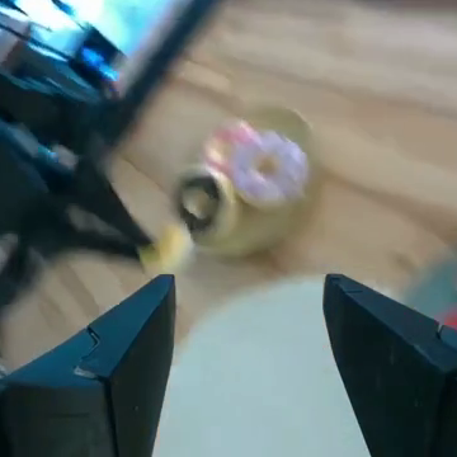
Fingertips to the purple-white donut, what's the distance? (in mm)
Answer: 337 millimeters
